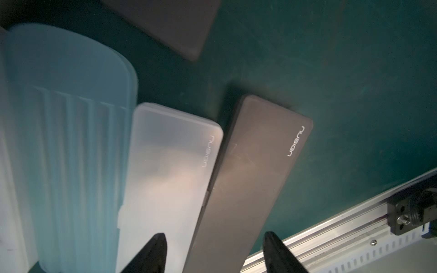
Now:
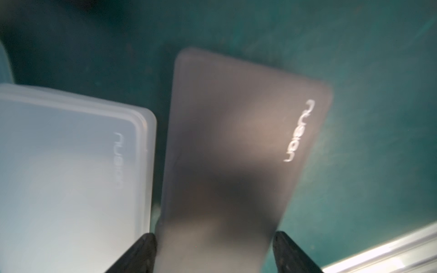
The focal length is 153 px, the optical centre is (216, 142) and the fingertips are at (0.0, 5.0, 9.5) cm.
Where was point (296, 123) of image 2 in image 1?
[295, 136]
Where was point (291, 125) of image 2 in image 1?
[292, 137]
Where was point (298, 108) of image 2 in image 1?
[297, 129]
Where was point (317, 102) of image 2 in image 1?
[306, 127]
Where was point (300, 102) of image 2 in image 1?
[298, 126]
